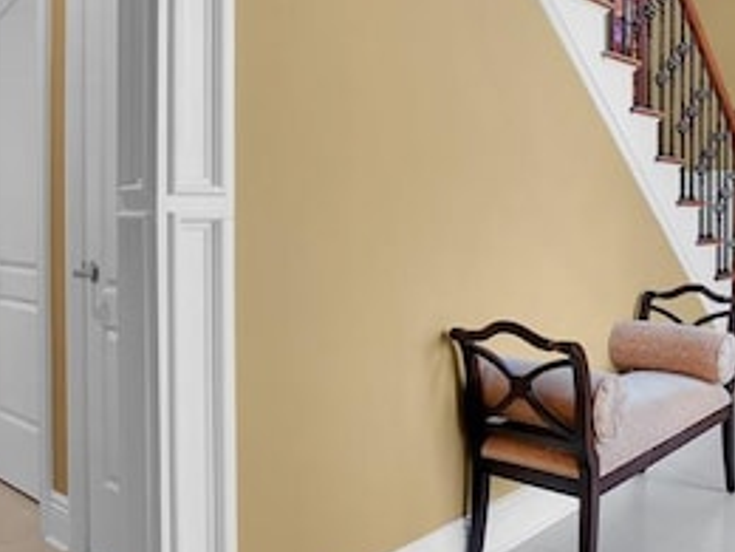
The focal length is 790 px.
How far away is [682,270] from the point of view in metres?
3.85

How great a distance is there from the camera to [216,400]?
2.07 meters

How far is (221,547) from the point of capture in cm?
211

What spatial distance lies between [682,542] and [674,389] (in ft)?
1.75

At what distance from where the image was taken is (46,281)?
327cm

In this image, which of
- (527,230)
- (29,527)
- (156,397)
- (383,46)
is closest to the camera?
(156,397)

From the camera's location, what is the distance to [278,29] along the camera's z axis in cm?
212

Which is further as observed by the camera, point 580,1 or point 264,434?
point 580,1

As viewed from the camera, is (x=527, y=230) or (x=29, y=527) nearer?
(x=527, y=230)

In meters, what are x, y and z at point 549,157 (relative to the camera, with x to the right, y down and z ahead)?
(0.72, -0.47, 3.00)

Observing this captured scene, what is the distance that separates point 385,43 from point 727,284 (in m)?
2.83

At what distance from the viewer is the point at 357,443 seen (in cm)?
240

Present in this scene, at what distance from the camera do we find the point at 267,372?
7.15 ft

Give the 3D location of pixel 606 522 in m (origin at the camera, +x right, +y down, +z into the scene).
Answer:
(0.93, 0.94, 3.00)

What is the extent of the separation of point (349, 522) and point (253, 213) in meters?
0.93

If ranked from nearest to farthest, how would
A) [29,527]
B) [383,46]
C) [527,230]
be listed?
[383,46], [527,230], [29,527]

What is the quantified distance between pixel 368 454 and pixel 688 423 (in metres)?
1.25

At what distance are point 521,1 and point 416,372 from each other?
1420 millimetres

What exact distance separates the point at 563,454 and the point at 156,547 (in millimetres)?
1154

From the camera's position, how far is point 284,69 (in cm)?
214

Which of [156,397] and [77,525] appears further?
[77,525]

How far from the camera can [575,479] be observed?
7.92ft

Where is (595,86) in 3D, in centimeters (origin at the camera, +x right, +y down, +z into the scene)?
(97, -80, 316)
